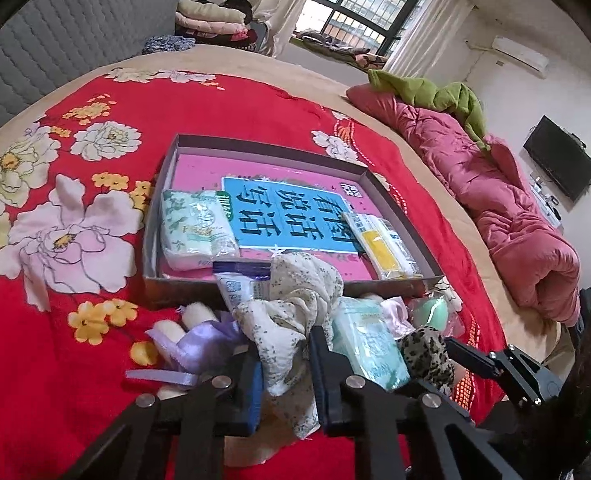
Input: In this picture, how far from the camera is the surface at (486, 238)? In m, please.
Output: 0.584 meters.
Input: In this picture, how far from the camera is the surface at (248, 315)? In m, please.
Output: 0.106 meters.
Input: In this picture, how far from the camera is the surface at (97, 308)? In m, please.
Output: 0.112 meters.
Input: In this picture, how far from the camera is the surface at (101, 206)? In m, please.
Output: 0.181 meters.
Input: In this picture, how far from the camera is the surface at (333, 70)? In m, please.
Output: 2.399 meters.
